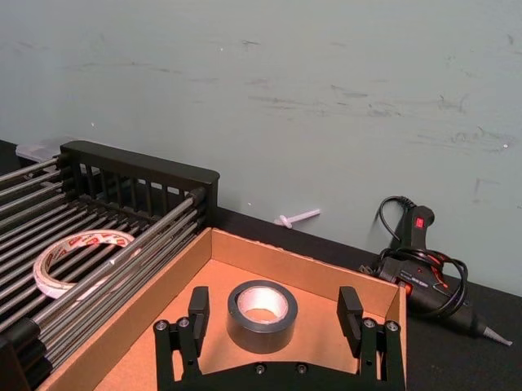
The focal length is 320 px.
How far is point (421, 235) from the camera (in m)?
0.325
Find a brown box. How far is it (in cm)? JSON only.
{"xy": [117, 360], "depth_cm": 24.2}
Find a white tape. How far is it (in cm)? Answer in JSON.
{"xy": [53, 288], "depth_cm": 27.5}
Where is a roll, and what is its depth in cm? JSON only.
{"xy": [262, 305], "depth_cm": 29.9}
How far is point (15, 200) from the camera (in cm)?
35.2
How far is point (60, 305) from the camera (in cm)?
19.3
